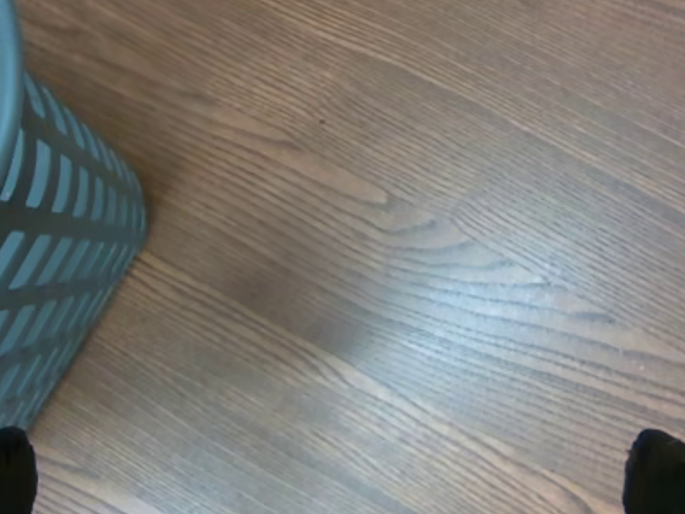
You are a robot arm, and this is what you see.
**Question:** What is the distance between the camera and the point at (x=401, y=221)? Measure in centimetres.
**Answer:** 41.1 cm

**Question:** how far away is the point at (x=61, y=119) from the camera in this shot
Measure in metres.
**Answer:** 0.227 m

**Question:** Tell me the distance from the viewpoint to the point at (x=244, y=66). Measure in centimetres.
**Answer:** 41.4 cm

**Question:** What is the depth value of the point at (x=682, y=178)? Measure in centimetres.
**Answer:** 41.5 cm

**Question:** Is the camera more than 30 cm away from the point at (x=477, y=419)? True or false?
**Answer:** True

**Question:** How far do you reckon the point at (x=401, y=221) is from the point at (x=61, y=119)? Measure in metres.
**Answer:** 0.245 m

